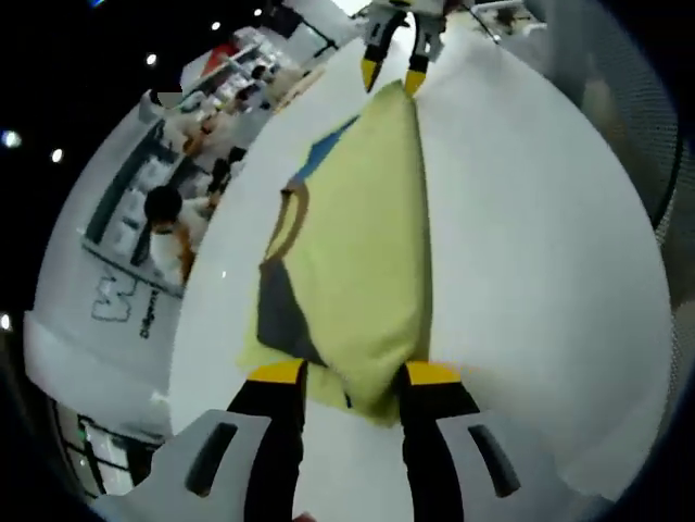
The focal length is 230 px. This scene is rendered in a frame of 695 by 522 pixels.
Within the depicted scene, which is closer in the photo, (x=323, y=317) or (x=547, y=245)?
(x=547, y=245)

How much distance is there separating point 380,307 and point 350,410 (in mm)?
76

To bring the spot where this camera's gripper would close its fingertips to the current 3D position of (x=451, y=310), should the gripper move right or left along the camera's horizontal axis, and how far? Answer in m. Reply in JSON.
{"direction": "right", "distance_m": 0.059}

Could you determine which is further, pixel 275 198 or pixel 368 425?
pixel 275 198

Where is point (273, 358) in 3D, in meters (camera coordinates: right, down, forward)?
(-0.081, 0.096, 0.210)

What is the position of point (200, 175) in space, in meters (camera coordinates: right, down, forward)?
(-1.780, -1.020, 2.118)

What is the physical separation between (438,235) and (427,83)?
252 mm

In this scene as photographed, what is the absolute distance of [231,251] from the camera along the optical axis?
18.11 inches

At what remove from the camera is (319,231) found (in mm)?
227

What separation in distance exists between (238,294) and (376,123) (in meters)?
0.319

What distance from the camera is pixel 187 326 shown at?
58.5 cm

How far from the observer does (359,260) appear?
0.571 feet

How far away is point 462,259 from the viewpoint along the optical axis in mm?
129

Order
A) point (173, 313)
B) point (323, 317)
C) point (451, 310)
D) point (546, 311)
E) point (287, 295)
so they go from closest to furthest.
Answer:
1. point (546, 311)
2. point (451, 310)
3. point (323, 317)
4. point (287, 295)
5. point (173, 313)

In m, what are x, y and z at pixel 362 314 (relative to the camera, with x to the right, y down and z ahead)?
(0.006, 0.034, 0.150)

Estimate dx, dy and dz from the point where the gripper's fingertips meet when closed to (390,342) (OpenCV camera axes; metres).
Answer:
(0.024, -0.005, 0.004)

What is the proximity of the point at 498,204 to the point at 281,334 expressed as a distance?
0.688 ft

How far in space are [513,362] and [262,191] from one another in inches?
20.98

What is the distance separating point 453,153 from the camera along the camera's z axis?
16.3 cm

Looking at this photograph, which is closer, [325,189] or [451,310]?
[451,310]

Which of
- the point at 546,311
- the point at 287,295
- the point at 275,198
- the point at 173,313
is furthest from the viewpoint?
the point at 173,313

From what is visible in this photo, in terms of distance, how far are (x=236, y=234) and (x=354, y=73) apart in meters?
0.558

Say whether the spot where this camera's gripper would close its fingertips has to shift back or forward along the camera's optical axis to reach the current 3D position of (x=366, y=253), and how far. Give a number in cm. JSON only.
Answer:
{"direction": "forward", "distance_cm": 4.8}

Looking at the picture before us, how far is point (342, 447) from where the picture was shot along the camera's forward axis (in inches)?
4.93

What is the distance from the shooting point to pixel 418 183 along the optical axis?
17.2cm

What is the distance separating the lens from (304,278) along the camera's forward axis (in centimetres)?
21.3

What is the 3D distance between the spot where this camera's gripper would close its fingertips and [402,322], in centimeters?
3.5
